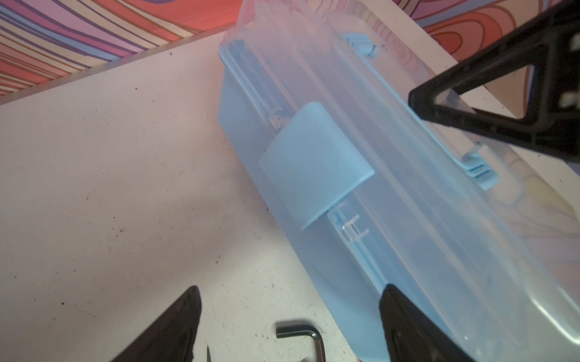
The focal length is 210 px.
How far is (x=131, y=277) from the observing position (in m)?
0.212

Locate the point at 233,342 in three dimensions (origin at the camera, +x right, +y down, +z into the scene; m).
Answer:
(-0.053, 0.143, 0.200)

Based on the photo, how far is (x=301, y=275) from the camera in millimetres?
225

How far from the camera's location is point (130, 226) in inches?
9.01

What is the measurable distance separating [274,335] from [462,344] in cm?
15.9

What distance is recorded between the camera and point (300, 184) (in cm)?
11.2

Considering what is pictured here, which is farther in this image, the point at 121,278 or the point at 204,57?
the point at 204,57

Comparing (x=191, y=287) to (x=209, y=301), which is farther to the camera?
(x=209, y=301)

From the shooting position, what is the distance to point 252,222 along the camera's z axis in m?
0.240

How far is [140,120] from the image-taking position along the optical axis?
0.906ft

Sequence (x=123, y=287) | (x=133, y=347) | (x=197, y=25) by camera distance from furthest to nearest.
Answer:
(x=197, y=25), (x=123, y=287), (x=133, y=347)

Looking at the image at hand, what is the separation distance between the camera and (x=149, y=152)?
0.857 ft

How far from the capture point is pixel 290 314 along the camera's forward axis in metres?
0.212

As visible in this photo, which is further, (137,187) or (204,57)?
(204,57)

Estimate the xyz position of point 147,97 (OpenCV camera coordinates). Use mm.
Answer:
(-196, -107, 289)

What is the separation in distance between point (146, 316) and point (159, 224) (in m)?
0.082

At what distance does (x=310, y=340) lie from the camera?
0.675ft

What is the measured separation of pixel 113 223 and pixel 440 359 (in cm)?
29.0

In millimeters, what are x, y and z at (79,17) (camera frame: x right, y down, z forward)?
(-276, -201, 274)

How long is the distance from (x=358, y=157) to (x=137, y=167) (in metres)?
0.265

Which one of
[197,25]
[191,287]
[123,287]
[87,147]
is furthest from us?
[197,25]

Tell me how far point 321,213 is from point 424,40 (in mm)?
440

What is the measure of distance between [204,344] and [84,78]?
35.9 cm
